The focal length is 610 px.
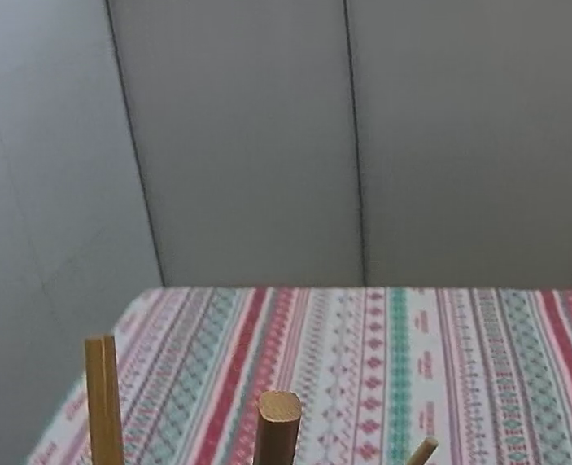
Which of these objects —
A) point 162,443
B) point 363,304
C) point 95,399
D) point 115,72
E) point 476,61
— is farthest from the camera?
point 115,72

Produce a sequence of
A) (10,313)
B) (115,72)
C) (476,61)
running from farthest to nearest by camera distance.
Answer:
1. (115,72)
2. (476,61)
3. (10,313)

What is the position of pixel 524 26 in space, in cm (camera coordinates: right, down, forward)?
(37.1, -33.9, 87.0)

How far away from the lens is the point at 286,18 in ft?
3.056

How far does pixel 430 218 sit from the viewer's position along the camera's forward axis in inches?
40.51

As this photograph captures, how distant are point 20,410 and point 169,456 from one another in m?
0.377

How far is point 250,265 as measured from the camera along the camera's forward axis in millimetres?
1124

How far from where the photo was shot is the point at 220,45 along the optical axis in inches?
38.03

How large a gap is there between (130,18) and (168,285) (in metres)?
0.517

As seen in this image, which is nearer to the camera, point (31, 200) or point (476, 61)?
point (31, 200)

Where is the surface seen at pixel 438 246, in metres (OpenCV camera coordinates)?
(0.269, 0.019, 1.049)

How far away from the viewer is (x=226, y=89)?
39.17 inches

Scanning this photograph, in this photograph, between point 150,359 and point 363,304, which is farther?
point 363,304

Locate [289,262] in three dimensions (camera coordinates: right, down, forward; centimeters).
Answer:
(0.6, 5.5, 110.9)

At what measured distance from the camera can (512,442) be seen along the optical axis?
42.1 cm

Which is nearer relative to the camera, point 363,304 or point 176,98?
point 363,304

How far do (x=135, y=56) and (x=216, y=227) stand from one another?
344mm

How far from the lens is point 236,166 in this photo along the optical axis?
3.446 ft

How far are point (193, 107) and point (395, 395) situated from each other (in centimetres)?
68.2

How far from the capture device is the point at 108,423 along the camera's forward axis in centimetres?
20.6

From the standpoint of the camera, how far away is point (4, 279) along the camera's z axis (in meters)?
0.705

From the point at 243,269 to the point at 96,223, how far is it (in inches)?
12.28

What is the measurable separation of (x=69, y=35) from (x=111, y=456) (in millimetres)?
799
